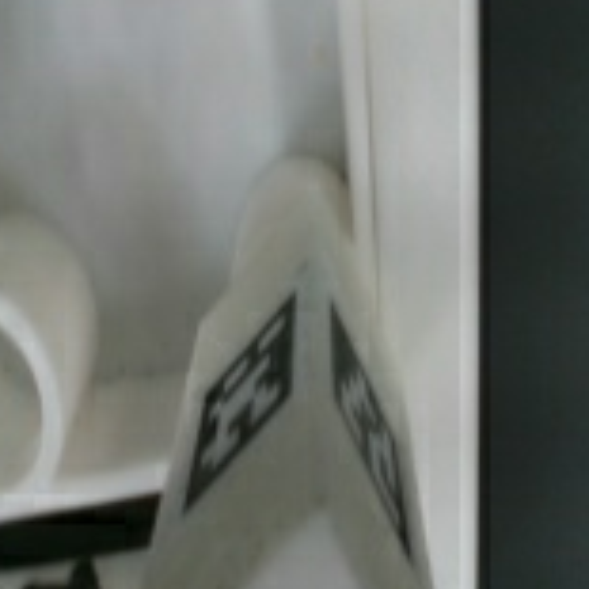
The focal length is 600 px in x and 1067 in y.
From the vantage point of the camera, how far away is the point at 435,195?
0.120 m

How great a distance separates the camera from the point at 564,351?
0.160 metres

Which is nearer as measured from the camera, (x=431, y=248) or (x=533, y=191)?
(x=431, y=248)

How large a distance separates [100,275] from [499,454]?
0.366 ft

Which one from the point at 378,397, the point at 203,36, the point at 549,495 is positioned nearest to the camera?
the point at 378,397

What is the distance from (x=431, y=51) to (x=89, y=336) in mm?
92

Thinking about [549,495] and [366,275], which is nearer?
[366,275]

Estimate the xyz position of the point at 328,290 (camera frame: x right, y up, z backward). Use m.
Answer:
(0.006, 0.000, -0.102)

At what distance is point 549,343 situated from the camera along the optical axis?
16.0 cm

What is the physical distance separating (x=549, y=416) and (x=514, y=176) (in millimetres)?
42

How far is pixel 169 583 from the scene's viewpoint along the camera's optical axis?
0.078 m

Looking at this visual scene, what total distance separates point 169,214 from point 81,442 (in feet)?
0.124

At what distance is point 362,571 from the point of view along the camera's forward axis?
0.220 feet

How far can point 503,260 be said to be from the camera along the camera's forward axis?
15.4 cm

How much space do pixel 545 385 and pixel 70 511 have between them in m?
0.134

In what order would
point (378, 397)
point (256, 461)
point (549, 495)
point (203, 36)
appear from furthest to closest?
1. point (549, 495)
2. point (203, 36)
3. point (378, 397)
4. point (256, 461)

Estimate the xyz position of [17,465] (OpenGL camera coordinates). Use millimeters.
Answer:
(-65, -23, -144)

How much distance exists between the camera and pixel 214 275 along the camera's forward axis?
0.155 meters

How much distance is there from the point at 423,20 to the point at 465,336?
1.54 inches

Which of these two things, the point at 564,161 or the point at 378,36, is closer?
the point at 378,36

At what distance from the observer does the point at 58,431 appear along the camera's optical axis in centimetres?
13.5

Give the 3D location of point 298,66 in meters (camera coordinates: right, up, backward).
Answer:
(0.001, 0.030, -0.142)

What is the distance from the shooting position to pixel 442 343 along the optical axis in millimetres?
127
